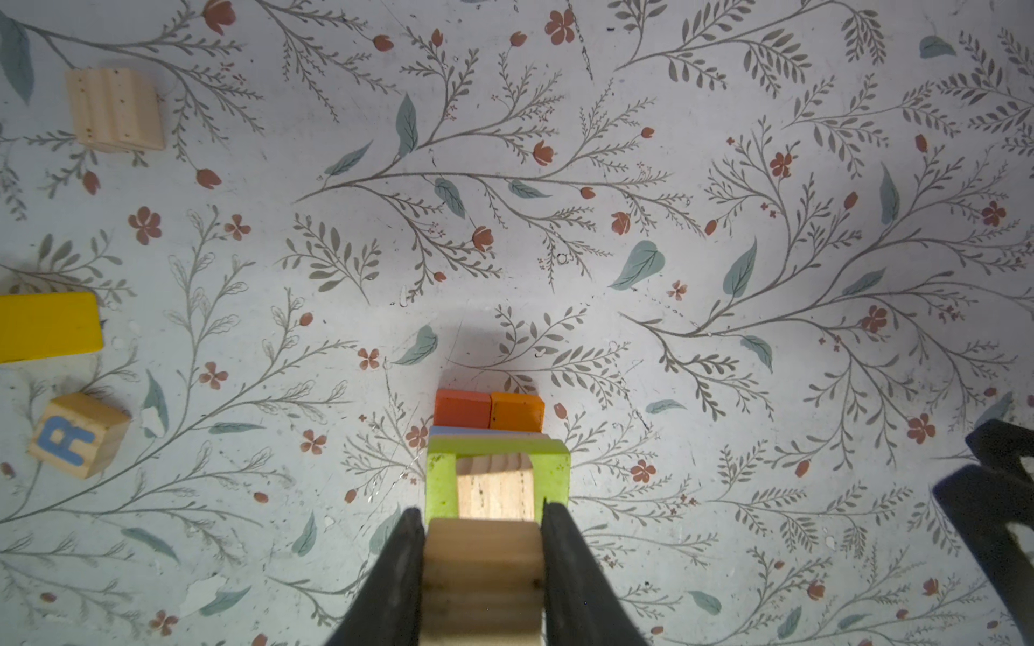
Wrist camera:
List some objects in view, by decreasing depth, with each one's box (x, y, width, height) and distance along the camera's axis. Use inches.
orange block: [490, 392, 54, 40]; 7.7 in
orange block: [434, 389, 58, 40]; 7.5 in
green block: [425, 436, 146, 87]; 5.9 in

